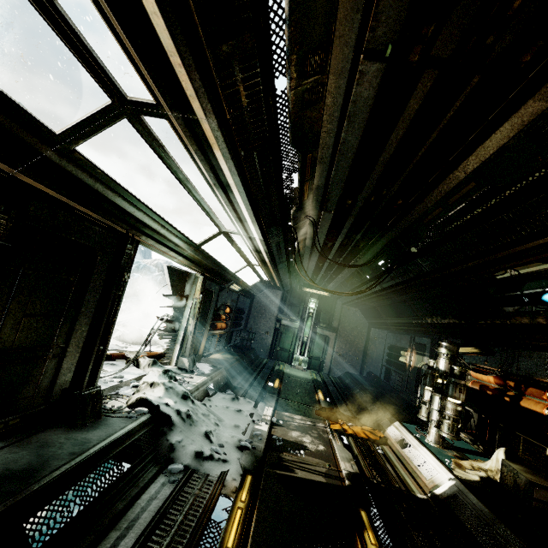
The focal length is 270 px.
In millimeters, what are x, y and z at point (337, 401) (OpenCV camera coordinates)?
(2359, 4702, 10133)

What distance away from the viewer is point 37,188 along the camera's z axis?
2805mm

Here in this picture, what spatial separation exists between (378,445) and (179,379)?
518cm

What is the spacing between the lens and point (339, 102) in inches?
108

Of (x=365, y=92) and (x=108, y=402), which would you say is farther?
(x=108, y=402)

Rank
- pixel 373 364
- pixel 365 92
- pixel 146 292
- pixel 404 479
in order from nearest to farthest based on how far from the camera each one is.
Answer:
pixel 365 92, pixel 404 479, pixel 373 364, pixel 146 292

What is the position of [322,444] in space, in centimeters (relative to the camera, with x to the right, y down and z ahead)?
(107, 378, 607)

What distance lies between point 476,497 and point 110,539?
5.24 m

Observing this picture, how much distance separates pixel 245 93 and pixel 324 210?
388cm

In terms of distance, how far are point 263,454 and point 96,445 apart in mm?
2866

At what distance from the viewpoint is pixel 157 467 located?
3957 millimetres

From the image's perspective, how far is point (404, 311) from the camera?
32.3ft

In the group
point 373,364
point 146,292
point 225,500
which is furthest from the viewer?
point 146,292

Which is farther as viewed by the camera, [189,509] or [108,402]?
[108,402]

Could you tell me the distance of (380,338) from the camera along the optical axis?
1564 cm

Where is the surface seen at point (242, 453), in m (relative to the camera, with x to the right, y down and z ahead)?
(-0.55, 3.15, 4.81)

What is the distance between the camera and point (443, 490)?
486 centimetres

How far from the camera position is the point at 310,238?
7305 millimetres

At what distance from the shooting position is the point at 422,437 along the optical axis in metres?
6.86

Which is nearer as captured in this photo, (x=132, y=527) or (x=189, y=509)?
(x=132, y=527)

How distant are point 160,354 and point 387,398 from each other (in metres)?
8.51

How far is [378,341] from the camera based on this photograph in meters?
15.6

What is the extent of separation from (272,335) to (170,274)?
9684mm
